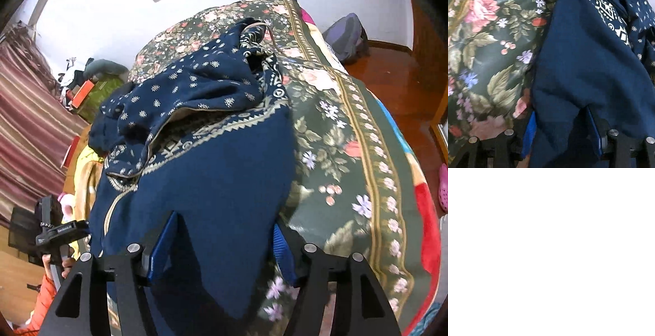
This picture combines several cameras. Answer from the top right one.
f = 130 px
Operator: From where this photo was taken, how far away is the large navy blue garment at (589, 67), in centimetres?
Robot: approximately 11.8 cm
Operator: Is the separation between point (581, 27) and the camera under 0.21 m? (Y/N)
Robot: Y
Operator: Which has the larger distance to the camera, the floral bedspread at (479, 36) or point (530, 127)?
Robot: the floral bedspread at (479, 36)
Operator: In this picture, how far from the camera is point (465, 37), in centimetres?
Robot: approximately 11.4 cm
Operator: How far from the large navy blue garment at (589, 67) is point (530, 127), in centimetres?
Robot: approximately 7.7 cm
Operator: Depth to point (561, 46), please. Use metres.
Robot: approximately 0.122 m
